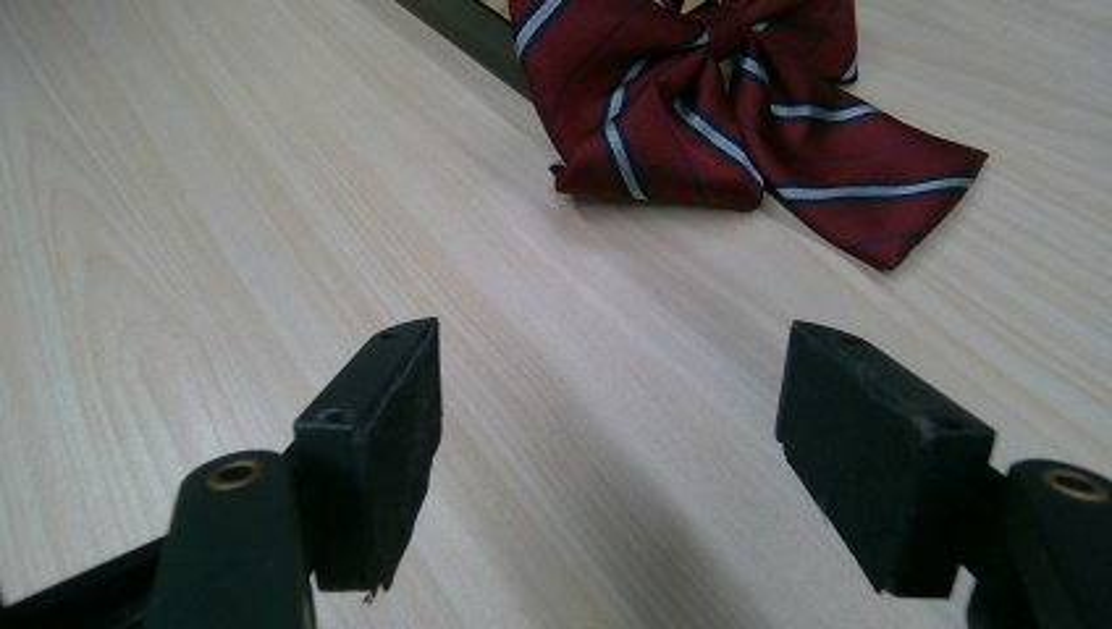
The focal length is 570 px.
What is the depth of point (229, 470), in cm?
6.7
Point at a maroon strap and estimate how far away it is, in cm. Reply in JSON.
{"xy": [672, 132], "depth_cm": 17.7}
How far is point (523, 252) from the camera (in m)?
0.188
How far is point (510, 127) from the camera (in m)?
0.215
